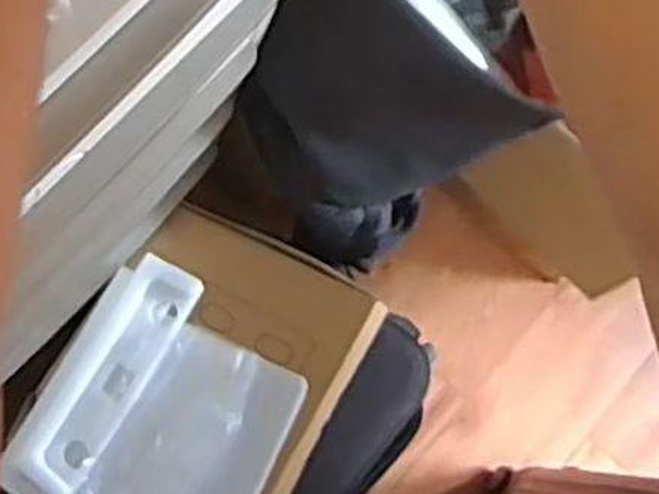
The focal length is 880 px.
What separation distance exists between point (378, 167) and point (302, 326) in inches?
8.40

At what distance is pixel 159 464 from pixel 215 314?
0.20m

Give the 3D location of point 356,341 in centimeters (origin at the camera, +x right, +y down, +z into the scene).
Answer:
(2.3, 11.0, 111.3)

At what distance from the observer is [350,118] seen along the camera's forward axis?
40.16 inches

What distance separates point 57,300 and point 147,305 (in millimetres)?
125

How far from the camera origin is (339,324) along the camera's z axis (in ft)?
3.65

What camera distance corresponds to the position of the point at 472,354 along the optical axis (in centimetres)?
154.7

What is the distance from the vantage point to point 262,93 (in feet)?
3.30

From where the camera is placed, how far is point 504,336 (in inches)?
60.59

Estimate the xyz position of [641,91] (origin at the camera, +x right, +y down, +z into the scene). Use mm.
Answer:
(100, -54, 336)

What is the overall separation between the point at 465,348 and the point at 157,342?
0.60 m

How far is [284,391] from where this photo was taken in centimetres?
110.2

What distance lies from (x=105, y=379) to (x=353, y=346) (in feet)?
1.00

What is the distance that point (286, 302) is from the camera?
1.14 meters

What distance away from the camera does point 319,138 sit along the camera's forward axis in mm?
1036

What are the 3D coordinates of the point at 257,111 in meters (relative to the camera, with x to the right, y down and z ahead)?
(-0.085, -0.159, 1.040)

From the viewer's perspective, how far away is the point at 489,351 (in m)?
1.54

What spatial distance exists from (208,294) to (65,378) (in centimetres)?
21.5
